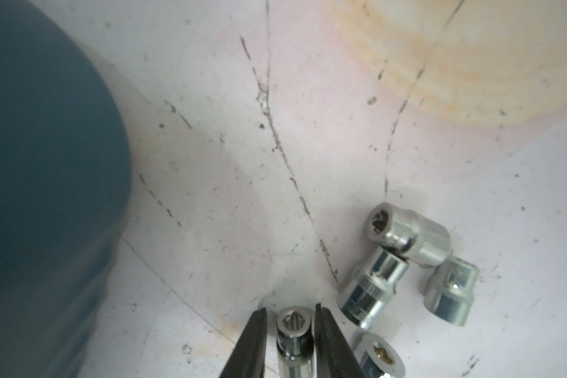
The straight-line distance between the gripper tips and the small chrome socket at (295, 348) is 1.0 cm.
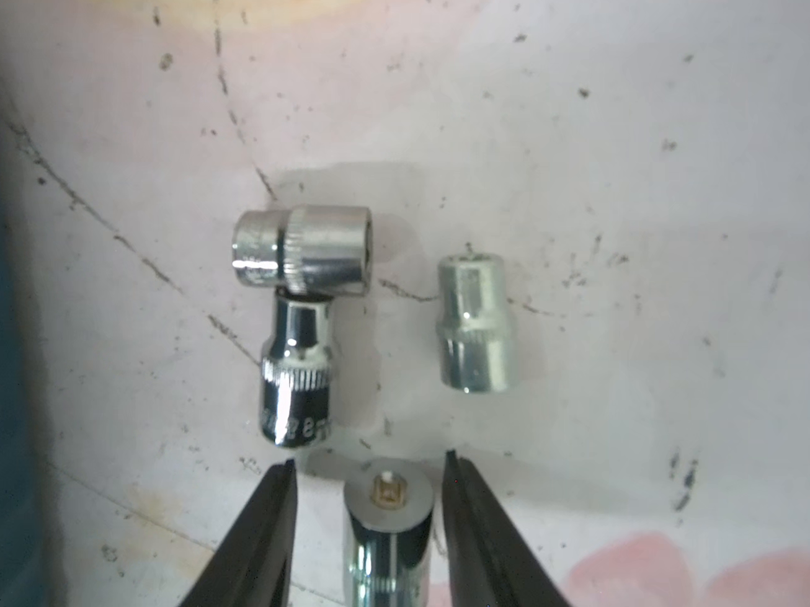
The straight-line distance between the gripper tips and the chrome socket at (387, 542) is 1.3 cm.
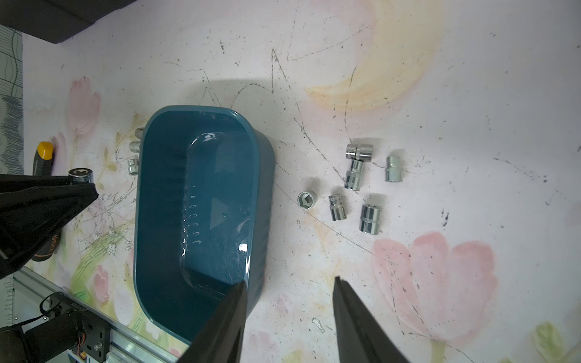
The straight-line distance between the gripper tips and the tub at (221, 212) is 21.2 cm.
